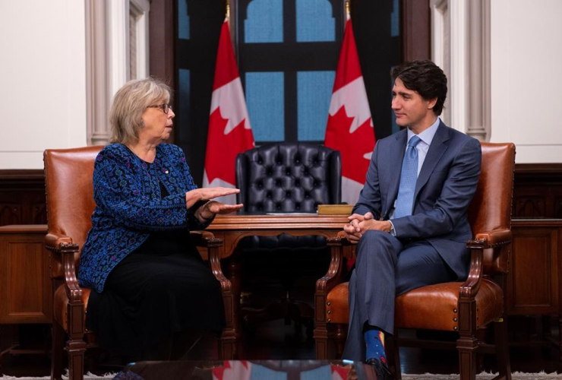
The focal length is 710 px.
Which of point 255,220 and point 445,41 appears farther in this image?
point 445,41

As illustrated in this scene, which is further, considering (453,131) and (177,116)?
(177,116)

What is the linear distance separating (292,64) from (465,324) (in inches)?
160

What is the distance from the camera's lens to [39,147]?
4.86 m

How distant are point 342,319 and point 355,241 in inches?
13.1

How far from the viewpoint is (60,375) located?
10.3 feet

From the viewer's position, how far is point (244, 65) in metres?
6.32

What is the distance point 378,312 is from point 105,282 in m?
1.06

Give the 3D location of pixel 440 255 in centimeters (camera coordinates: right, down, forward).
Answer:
(65, 27, 290)

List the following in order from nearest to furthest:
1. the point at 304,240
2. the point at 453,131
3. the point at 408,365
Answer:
the point at 453,131 < the point at 408,365 < the point at 304,240

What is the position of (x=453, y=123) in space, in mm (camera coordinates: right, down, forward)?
(1258, -486, 5211)

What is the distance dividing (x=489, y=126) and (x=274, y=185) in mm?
1515

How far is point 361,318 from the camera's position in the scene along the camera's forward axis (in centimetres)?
268

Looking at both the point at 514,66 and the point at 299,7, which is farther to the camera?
the point at 299,7

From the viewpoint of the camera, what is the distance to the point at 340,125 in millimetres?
5895

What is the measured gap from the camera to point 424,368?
145 inches

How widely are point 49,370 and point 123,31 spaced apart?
8.14 ft

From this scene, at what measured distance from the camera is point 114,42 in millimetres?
5043

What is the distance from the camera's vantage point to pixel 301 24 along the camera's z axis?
20.7ft

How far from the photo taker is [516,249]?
400cm

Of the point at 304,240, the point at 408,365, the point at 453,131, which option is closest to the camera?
the point at 453,131

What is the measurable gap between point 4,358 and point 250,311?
1426 millimetres

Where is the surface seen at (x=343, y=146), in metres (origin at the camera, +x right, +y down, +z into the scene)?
(0.51, -0.36, 5.86)
